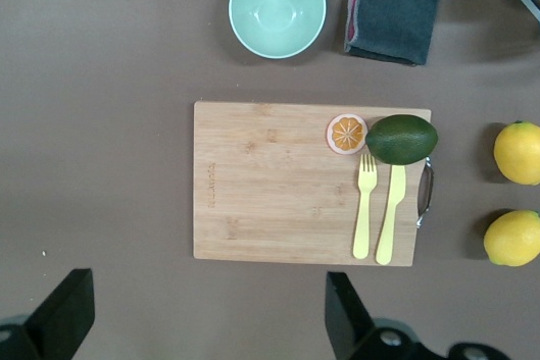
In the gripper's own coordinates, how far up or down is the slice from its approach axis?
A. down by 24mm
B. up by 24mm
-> B. up by 24mm
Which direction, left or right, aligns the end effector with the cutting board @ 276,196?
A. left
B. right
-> B. right
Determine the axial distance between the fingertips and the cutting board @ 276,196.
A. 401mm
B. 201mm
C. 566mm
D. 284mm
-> A. 401mm
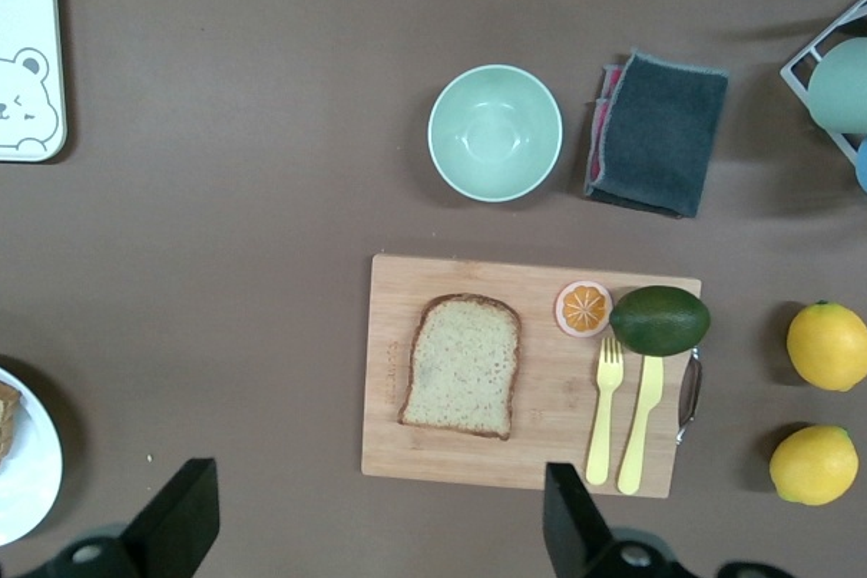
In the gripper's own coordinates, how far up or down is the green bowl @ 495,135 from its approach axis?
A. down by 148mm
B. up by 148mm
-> B. up by 148mm
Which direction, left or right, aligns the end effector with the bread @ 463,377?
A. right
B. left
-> A. right
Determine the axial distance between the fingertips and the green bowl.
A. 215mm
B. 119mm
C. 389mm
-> C. 389mm
